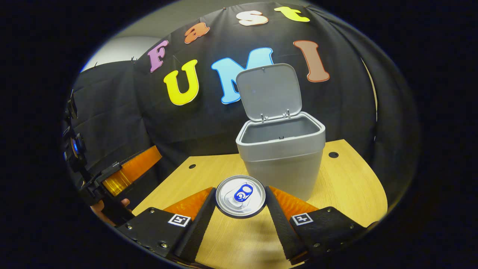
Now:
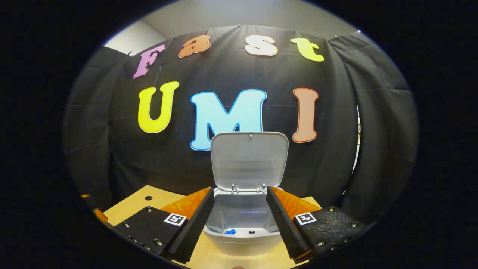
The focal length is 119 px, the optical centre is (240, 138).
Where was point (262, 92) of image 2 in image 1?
[268, 48]
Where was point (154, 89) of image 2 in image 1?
[176, 71]
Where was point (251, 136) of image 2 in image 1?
[264, 69]
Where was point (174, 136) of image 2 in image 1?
[205, 100]
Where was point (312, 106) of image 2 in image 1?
[315, 52]
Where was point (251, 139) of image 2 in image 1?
[264, 72]
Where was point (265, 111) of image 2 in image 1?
[276, 60]
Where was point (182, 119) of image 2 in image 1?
[208, 84]
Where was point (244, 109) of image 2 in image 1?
[258, 62]
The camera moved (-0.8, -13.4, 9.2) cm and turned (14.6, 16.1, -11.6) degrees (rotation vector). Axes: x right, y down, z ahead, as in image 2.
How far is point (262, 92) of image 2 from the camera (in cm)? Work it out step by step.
Match in image 1: (268, 48)
Lens distortion: too large to triangulate
Depth ≈ 47.8 cm
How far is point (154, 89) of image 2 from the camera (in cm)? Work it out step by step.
Match in image 1: (176, 71)
Lens distortion: too large to triangulate
Depth ≈ 48.6 cm
